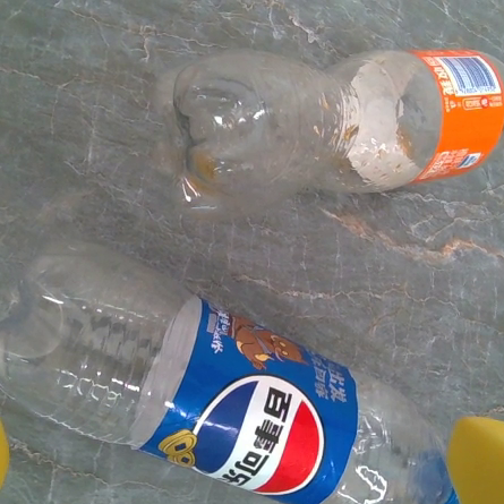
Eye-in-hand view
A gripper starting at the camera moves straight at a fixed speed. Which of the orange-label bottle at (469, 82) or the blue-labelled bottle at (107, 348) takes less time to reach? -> the blue-labelled bottle
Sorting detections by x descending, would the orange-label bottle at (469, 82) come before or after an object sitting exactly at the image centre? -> before
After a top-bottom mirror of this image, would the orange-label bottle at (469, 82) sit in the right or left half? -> right
